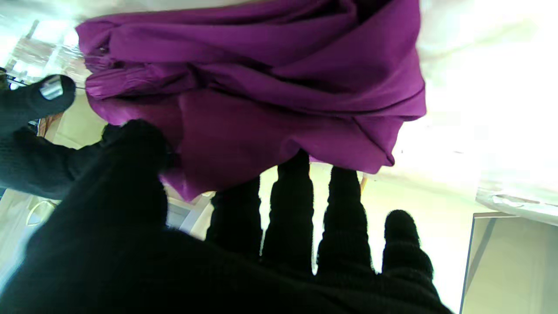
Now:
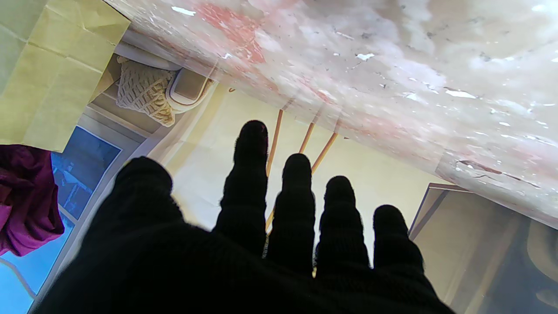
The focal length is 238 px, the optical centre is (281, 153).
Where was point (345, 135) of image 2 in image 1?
[374, 179]
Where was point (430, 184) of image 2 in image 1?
[474, 214]
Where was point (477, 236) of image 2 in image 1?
[541, 263]
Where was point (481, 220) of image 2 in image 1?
[540, 244]
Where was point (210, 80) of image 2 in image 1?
hidden
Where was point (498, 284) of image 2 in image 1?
out of view
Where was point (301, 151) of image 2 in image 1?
hidden
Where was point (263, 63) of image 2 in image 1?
hidden
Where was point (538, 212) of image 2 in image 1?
out of view
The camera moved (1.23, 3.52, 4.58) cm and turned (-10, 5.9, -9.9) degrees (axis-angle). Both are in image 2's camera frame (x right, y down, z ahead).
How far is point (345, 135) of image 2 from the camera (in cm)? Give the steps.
Same point in image 1: (374, 179)
Lens distortion: small
Without the rotation = (374, 179) rotated by (10, -5.9, 9.9) degrees = (344, 150)
Shift in y = 150 - 135 = 15 px
Pixels from centre = 150 - 153 = -3 px
Depth = (focal length * move down - pixels from centre * move ahead) / shift = (238 * 3.52 - (-3) * 4.58) / 15 = (837.76 - (-13.74)) / 15 = 851.5 / 15 = 56.8 cm
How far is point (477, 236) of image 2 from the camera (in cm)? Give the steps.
Same point in image 1: (541, 263)
Lens distortion: too large to triangulate
Depth ≈ 47.3 cm
